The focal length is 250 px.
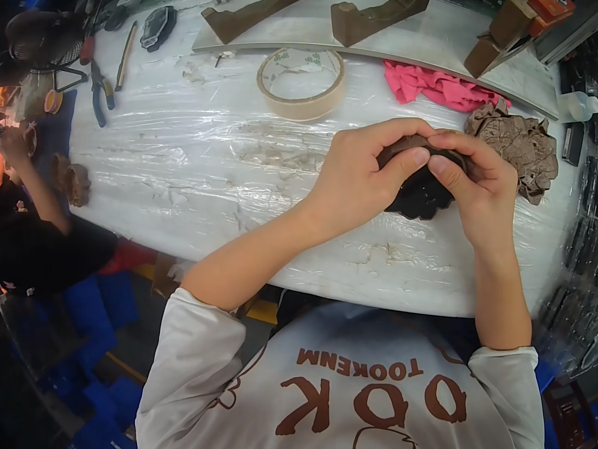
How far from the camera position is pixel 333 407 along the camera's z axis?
20.7cm

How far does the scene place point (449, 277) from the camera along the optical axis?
26.5cm

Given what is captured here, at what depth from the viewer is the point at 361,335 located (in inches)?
12.85

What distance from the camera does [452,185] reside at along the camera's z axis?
175mm

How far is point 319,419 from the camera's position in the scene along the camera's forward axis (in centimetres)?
19.2

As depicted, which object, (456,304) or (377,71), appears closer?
(377,71)

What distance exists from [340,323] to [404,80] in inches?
13.05

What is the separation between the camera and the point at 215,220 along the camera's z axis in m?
0.310

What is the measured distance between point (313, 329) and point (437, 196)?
0.238m

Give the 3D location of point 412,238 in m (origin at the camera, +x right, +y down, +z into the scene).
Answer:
(0.127, 0.016, 0.263)

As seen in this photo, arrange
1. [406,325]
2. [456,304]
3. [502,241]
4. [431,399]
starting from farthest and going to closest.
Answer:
[406,325] → [456,304] → [431,399] → [502,241]

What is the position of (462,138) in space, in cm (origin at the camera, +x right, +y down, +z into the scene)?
(12.6, -6.8, 15.8)

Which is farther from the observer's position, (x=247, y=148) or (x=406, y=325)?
(x=406, y=325)

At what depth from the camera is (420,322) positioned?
335mm

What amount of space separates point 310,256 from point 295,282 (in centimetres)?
4.0

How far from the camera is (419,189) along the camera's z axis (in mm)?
214

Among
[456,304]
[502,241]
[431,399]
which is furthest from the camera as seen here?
[456,304]

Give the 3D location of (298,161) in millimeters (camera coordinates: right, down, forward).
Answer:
(-1, -68, 267)

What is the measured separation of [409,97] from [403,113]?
0.068 ft

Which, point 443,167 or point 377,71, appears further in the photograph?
point 377,71

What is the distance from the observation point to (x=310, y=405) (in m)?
0.206

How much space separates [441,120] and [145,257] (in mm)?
898

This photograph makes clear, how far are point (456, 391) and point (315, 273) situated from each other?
0.234 meters
